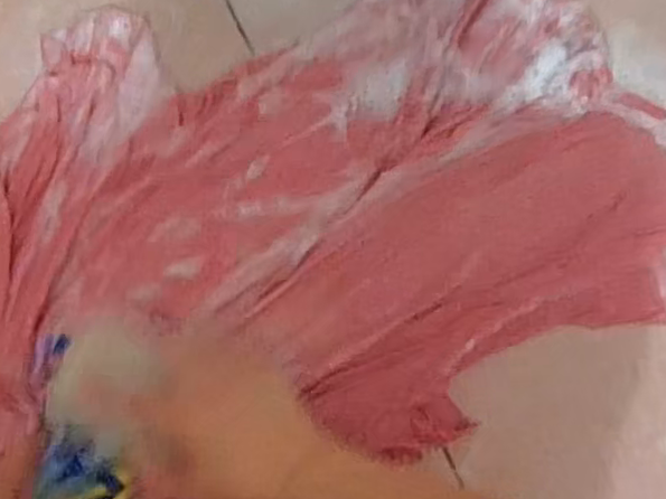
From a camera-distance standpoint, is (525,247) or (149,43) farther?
(525,247)

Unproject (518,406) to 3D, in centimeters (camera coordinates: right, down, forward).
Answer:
(12.4, 10.6, 50.4)

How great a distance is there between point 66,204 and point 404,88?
0.790 feet

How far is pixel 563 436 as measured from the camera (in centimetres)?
51.1

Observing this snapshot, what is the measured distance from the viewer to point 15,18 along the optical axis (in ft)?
1.45

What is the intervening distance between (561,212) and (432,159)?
96mm

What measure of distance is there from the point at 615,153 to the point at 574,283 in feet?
0.31

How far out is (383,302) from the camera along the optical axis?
0.49 metres

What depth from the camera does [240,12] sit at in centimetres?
46.5

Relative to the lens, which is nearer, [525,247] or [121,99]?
[121,99]

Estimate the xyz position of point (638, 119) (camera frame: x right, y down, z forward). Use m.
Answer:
(0.208, -0.091, 0.508)

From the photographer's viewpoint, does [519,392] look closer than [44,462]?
No

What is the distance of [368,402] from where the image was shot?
19.06 inches

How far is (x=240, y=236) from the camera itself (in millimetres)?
475

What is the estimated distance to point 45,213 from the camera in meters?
0.45

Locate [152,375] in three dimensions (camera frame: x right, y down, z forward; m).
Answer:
(-0.121, 0.084, 0.463)

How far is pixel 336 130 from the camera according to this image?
48.0 centimetres

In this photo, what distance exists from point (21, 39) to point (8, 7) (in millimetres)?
24

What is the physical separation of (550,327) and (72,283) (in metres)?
0.33

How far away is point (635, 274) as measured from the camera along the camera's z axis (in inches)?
20.12

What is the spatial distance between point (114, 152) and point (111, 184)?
0.070 feet
